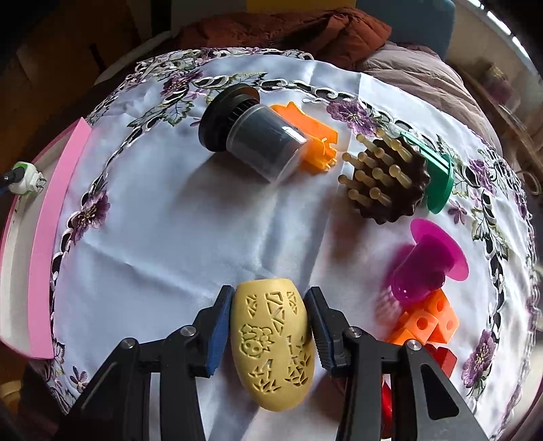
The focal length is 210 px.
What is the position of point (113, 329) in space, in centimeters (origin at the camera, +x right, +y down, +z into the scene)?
(-11.2, 6.6, 10.6)

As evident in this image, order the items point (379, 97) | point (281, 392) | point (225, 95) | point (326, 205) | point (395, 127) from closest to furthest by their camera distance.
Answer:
point (281, 392) < point (225, 95) < point (326, 205) < point (395, 127) < point (379, 97)

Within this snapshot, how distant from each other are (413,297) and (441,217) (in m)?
0.10

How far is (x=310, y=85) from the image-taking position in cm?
19.5

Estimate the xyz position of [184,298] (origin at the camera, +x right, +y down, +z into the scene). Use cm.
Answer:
(-5.3, 3.8, 11.8)

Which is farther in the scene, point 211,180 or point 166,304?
point 211,180

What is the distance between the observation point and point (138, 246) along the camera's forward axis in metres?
0.13

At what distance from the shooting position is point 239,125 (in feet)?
0.38

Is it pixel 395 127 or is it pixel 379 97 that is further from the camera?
pixel 379 97

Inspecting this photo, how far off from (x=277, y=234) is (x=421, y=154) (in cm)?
10.9

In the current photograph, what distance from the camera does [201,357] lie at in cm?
6.6

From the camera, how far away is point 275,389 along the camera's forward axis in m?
0.08

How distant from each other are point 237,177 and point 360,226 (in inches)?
3.77

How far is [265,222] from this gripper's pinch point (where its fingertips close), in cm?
4.7

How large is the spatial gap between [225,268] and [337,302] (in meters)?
0.07

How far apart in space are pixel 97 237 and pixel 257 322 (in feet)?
0.48

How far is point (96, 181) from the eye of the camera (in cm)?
15.4

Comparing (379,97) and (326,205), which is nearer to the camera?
(326,205)

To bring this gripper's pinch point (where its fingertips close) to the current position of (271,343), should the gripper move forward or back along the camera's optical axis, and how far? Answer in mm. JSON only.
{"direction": "back", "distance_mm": 40}

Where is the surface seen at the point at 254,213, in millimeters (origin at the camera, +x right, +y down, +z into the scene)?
(-11, -16, 139)

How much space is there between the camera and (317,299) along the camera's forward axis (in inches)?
3.94

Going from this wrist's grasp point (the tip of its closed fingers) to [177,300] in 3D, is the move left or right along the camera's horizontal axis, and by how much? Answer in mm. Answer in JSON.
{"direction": "left", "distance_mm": 59}

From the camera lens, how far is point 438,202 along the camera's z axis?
12.4 centimetres

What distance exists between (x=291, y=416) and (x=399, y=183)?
0.15 meters

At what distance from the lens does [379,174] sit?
0.11 meters

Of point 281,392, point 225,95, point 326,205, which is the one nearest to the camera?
point 281,392

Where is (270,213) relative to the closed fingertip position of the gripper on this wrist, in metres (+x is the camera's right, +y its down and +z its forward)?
(-0.001, -0.052, 0.010)
